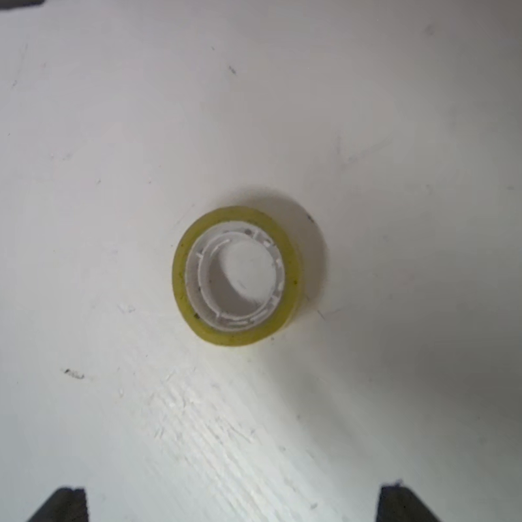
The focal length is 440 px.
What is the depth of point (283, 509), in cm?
15.2
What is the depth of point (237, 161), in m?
0.162
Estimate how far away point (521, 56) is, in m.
0.141
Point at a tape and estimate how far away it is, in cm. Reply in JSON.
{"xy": [237, 272], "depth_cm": 16.0}
